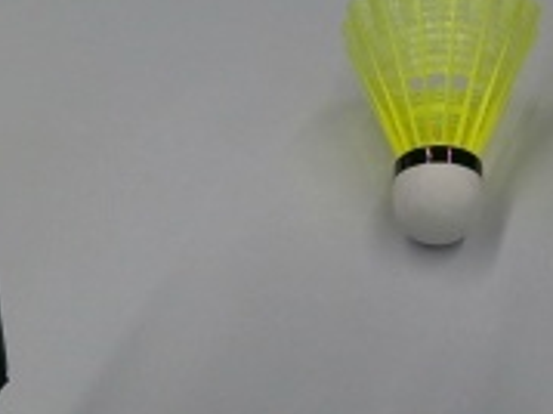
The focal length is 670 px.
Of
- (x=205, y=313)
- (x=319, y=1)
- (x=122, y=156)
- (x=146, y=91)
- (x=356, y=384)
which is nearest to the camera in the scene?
(x=356, y=384)

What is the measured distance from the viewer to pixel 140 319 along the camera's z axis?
201 mm

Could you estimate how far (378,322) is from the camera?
0.188 metres

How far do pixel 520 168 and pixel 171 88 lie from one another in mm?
146

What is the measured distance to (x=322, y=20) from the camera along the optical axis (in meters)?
0.308

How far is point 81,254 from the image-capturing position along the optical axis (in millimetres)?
225

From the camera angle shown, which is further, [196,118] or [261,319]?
[196,118]

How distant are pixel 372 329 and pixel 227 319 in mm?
43

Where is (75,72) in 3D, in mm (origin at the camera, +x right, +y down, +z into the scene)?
(-91, -61, 308)

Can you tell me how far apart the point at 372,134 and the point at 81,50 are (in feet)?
0.505

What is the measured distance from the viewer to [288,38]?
0.301 meters

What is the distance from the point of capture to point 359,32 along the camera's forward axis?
22.1 centimetres

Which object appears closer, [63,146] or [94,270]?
[94,270]

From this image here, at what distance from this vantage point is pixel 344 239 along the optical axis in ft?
0.698

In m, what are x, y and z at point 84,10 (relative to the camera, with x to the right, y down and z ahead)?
(-0.098, -0.100, 0.348)

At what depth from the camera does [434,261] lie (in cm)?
20.1

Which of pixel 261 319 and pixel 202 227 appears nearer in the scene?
pixel 261 319

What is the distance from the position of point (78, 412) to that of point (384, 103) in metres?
0.130

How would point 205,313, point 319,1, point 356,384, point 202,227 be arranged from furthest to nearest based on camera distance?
point 319,1
point 202,227
point 205,313
point 356,384

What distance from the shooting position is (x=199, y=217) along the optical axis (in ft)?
0.753

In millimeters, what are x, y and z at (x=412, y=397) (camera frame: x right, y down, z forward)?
(35, 49, 171)

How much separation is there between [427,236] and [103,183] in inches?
4.80

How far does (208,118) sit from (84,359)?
0.369ft
